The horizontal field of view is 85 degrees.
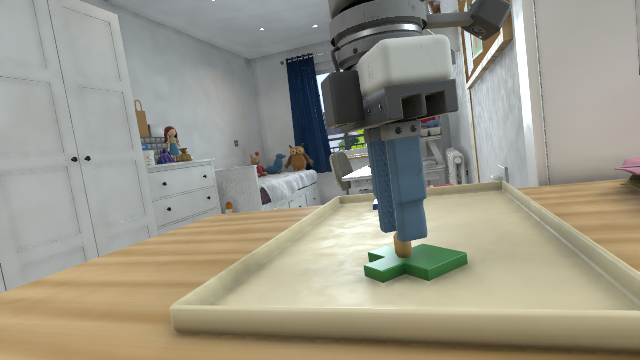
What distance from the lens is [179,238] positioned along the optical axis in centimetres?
53.3

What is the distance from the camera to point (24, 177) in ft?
6.04

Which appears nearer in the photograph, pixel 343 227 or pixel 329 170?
pixel 343 227

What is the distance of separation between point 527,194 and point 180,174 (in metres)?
2.97

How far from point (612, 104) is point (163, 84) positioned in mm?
3884

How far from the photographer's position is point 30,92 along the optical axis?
6.277 feet

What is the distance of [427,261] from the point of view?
0.25 meters

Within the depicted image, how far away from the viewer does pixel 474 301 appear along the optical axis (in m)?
0.20

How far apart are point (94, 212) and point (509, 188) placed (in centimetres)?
239.4

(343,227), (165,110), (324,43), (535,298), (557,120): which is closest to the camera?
(535,298)

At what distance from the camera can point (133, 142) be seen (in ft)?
8.28

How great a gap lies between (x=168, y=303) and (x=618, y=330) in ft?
0.92

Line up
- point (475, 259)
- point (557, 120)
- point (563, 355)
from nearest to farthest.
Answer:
point (563, 355), point (475, 259), point (557, 120)

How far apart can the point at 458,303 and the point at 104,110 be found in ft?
8.77

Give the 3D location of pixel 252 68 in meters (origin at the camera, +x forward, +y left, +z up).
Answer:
(5.553, 1.072, 1.771)

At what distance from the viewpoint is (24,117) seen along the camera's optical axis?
6.142 ft

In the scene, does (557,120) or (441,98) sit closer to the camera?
(441,98)

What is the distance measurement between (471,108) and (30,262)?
2285 mm

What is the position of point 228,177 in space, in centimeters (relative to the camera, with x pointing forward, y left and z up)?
(361.2, 94.5, 2.6)

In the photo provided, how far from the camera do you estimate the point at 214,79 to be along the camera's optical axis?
4.56 m

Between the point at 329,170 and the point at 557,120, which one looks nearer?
the point at 557,120

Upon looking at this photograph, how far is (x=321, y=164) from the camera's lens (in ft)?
17.31

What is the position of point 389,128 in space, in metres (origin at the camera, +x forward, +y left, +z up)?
(0.235, -0.047, 0.035)
